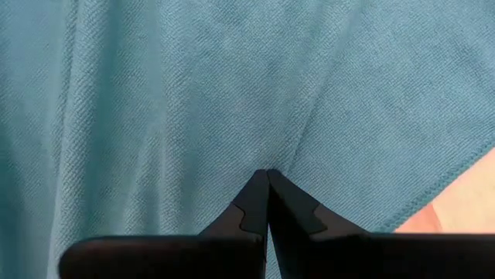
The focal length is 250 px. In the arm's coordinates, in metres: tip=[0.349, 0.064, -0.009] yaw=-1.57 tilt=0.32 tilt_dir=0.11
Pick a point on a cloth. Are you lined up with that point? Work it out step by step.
Cloth: pixel (270, 163)
Where the gripper would land: (271, 183)
Gap right in the image ≈ 0.000 m
Gap up in the image ≈ 0.008 m
Image right, in the arm's axes = (cos(yaw), sin(yaw)) = (cos(-1.57), sin(-1.57)) = (0.001, -1.000)
Image up, in the arm's axes = (-sin(yaw), cos(yaw)) = (1.000, 0.001)
Move = gap right × image right + gap up × image up = 0.000 × (0.001, -1.000) + 0.008 × (1.000, 0.001) = (0.008, 0.000) m
Goal = tip + move = (0.349, 0.064) + (0.008, 0.000) = (0.357, 0.064) m
Distance to move = √(0.008² + 0.000²) = 0.008 m
Lined up (within 0.02 m)? 0.008 < 0.02, so yes
